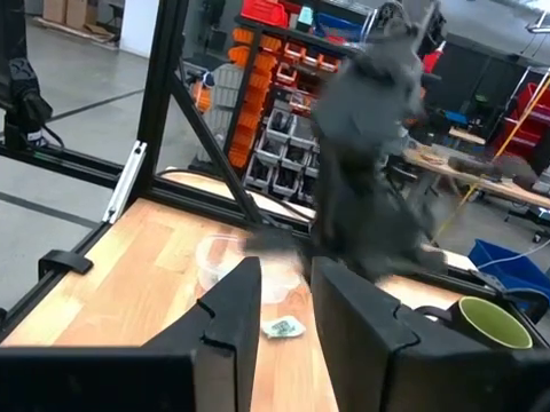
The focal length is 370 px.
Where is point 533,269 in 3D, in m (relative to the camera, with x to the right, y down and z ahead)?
(1.722, 0.427, 2.601)

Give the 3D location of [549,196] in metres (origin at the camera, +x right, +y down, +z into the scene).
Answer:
(1.617, -0.057, 2.306)

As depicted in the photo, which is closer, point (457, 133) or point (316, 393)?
point (316, 393)

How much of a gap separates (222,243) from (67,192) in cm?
180.7

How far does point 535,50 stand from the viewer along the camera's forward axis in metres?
4.378

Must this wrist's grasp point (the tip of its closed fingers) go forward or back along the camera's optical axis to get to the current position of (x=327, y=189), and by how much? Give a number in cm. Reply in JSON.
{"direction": "forward", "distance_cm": 21.6}

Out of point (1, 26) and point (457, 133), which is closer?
point (1, 26)

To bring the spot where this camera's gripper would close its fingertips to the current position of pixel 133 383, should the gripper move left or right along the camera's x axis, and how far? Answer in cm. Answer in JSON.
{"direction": "left", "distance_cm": 1.6}

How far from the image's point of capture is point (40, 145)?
25.77 inches

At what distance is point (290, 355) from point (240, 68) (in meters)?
2.253

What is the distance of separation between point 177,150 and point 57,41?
3.674 metres

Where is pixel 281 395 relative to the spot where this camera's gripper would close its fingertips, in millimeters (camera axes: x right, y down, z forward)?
(4, 184, 287)

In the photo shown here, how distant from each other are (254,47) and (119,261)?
2.089 metres

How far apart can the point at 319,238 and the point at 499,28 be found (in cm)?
509.9

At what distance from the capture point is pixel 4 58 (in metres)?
0.548

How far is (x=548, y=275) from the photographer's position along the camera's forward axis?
107.32 inches

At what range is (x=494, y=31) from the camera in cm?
431.6

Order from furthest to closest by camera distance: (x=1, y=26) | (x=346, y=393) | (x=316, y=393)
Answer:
1. (x=1, y=26)
2. (x=316, y=393)
3. (x=346, y=393)

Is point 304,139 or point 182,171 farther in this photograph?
point 304,139

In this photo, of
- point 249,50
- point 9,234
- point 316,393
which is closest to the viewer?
point 316,393

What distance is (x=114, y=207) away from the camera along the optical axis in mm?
577

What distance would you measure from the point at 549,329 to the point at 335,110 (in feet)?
9.223

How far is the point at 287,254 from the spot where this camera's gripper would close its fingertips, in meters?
0.193

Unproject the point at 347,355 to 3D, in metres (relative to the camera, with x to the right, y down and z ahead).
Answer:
(0.015, 0.031, 0.078)

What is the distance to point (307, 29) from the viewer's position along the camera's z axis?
2.203 metres

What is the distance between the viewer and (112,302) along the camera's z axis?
42.7cm

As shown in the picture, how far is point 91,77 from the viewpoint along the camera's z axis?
3.980 metres
